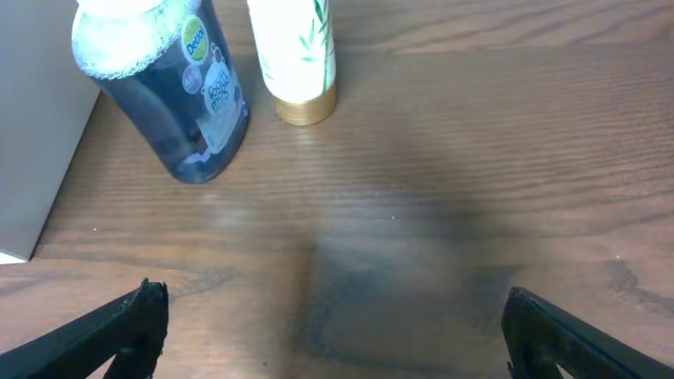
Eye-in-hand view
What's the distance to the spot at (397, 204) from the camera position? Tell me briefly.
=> Along the camera's viewing axis, the spot at (397, 204) is 20.8 centimeters out.
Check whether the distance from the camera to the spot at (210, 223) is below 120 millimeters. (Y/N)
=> N
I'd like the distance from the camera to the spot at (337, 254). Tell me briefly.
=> The estimated depth of the spot at (337, 254) from the camera is 19.4 centimeters.
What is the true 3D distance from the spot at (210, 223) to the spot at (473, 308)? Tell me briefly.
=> Between the spot at (210, 223) and the spot at (473, 308), the distance is 15.6 centimeters.
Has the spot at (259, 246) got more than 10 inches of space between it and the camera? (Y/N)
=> N
